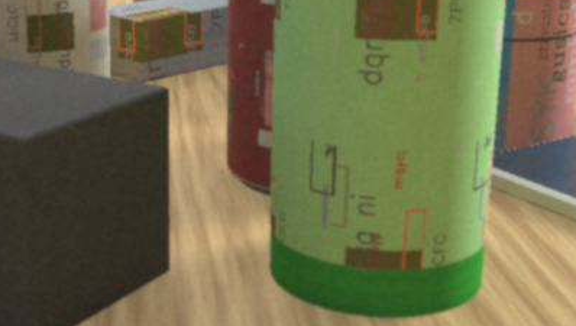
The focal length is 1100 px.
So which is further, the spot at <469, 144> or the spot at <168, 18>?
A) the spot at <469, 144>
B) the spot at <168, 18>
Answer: B)
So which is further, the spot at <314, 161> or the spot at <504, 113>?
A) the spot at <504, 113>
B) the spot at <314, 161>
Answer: A)
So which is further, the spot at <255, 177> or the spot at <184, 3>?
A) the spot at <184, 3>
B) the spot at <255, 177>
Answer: A)
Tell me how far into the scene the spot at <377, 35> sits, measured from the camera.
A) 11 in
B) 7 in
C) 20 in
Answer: A)
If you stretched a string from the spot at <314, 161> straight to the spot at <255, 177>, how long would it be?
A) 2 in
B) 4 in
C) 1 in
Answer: B)
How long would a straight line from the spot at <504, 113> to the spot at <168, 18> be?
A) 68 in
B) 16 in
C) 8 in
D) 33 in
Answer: C)
